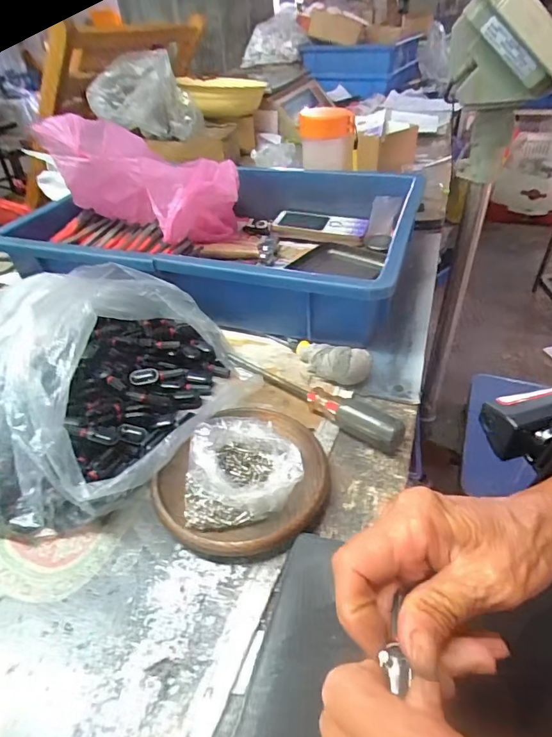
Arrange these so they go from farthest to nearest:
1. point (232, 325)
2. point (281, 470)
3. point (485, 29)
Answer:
point (485, 29), point (232, 325), point (281, 470)

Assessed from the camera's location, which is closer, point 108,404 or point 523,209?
point 108,404

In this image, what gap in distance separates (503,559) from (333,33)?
1560mm

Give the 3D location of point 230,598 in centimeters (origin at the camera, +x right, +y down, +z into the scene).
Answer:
(-2.6, 12.9, 26.1)

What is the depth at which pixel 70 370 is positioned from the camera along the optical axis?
31.1 cm

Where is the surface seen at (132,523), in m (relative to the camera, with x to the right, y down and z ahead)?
(-0.094, 0.101, 0.304)

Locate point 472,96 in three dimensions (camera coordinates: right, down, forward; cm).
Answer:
(26.5, -36.5, 62.5)

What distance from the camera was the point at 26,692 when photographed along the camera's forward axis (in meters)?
0.23

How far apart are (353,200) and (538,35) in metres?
0.27

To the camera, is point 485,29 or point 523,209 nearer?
point 485,29

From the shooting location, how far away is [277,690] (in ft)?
0.71

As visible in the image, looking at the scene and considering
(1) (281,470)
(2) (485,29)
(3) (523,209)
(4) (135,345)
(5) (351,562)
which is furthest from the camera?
(3) (523,209)

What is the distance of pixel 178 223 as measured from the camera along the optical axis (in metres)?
0.49

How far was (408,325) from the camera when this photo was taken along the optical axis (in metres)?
0.44

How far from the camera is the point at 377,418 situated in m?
0.34

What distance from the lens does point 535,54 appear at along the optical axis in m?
0.55

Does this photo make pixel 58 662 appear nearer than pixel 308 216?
Yes

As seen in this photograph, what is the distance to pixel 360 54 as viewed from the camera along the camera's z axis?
1319 mm

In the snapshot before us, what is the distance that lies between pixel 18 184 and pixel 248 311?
2.24m

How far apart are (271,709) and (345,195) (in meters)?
0.56

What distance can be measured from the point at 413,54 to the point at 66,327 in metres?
1.60

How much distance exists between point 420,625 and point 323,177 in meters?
0.53

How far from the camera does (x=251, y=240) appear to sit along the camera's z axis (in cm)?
62.0
